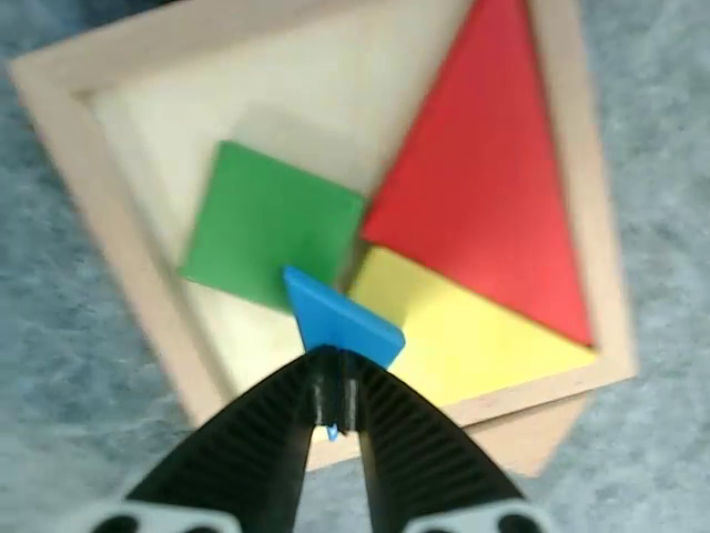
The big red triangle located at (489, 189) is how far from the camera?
~0.120 m.
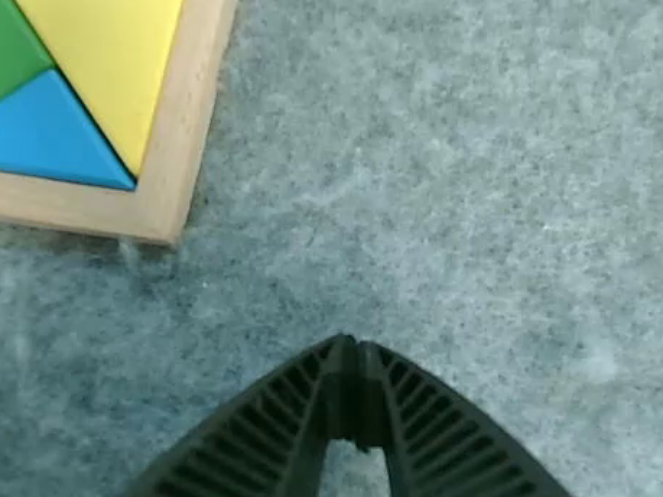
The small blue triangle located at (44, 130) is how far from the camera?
~0.148 m.
